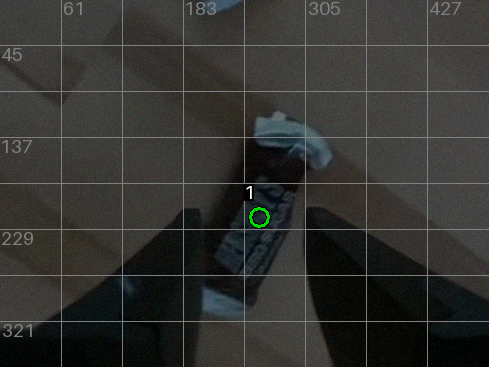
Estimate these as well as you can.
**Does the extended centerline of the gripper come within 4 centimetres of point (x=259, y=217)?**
yep

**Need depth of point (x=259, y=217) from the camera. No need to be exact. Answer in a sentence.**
In this image, the depth of point (x=259, y=217) is roughly 16 centimetres.

